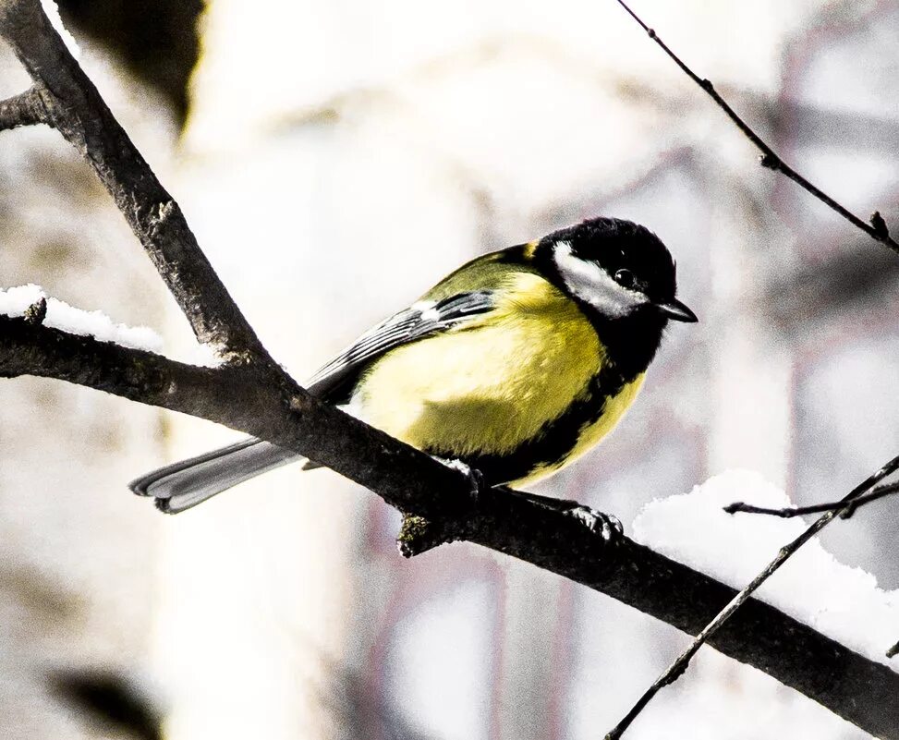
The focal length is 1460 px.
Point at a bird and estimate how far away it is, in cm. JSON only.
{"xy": [490, 364], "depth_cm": 30.2}
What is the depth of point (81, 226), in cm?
37.6
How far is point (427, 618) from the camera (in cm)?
35.4
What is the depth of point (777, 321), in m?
0.336
